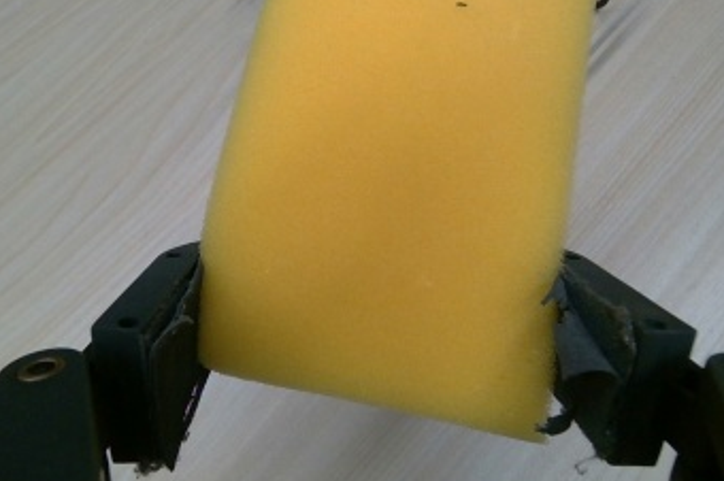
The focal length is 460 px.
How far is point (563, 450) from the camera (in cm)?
19.0
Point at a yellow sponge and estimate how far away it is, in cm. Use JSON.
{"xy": [382, 235], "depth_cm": 8.4}
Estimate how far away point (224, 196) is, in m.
0.090
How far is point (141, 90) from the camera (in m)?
0.287
